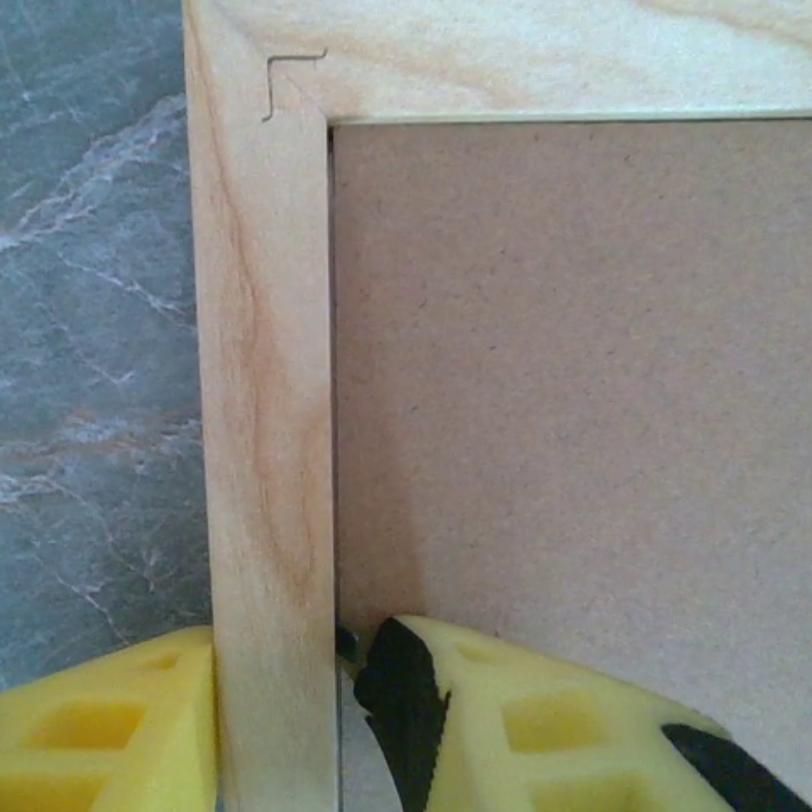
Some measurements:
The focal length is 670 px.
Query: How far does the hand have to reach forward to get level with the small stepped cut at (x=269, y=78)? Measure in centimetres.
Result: About 1.0 centimetres
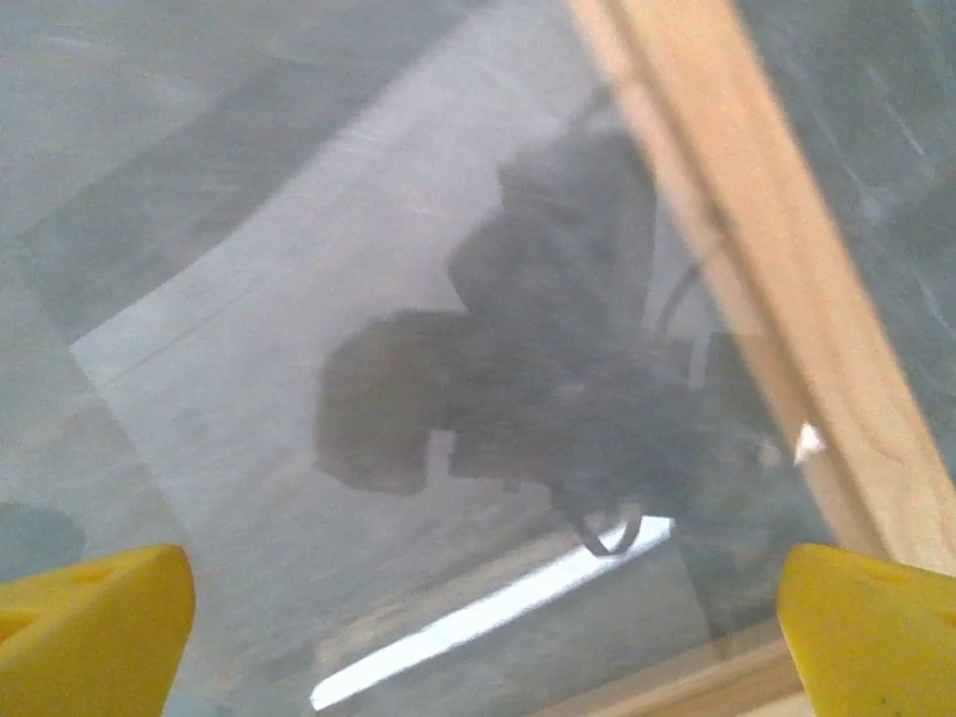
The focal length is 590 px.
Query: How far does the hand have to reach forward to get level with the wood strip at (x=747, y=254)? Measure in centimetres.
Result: About 3.9 centimetres
